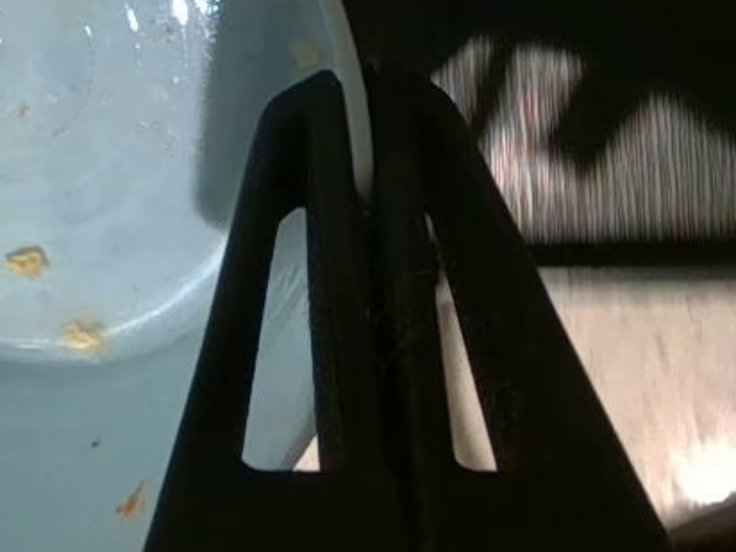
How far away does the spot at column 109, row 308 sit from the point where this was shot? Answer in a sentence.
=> It's about 183 mm away.
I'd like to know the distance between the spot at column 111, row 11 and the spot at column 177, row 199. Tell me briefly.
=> 31 mm
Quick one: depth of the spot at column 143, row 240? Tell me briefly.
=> Around 181 mm.
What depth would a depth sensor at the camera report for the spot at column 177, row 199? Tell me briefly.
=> Depth: 178 mm.
